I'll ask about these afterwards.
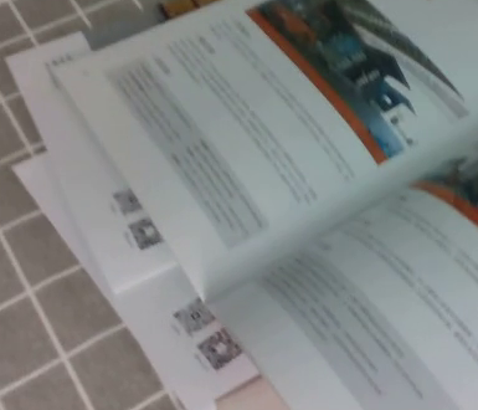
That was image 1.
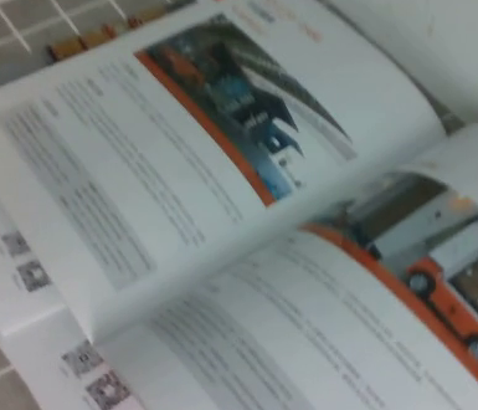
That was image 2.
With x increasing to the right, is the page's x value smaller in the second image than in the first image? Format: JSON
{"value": "yes"}

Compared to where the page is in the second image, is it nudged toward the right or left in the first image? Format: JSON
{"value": "right"}

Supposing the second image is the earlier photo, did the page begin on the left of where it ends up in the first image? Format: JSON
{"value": "yes"}

